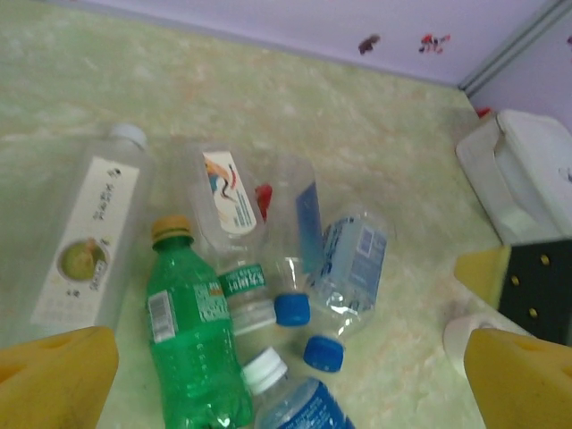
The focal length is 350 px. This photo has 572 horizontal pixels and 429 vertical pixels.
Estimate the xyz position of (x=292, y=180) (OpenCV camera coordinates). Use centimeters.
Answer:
(0.8, -3.9, 39.8)

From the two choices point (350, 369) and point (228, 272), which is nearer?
point (228, 272)

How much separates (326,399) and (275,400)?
0.04m

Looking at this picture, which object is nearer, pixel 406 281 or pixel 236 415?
pixel 236 415

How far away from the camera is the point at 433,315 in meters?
0.41

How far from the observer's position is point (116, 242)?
238mm

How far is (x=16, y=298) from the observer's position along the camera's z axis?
0.25 meters

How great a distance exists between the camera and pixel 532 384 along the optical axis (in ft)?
0.23

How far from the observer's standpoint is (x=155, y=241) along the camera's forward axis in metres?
0.27

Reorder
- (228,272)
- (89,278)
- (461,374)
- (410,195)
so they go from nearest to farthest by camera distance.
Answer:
(89,278) → (228,272) → (461,374) → (410,195)

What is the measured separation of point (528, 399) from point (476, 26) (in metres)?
0.75

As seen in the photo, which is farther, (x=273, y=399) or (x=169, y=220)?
(x=169, y=220)

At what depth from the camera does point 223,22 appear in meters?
0.50

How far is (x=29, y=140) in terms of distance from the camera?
303 millimetres

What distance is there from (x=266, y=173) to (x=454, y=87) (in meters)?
0.60

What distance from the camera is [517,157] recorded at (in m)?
0.51

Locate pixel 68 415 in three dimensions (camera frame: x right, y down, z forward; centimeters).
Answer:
(-4.7, 4.4, 7.6)

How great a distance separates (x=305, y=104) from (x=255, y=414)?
0.39 m

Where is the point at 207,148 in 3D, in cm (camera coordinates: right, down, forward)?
(-6.8, -5.7, 30.4)

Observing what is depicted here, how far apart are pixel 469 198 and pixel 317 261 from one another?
364 millimetres

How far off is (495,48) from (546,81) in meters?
0.12

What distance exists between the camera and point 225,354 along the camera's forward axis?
0.24 meters

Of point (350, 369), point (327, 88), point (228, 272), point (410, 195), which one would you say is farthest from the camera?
point (327, 88)
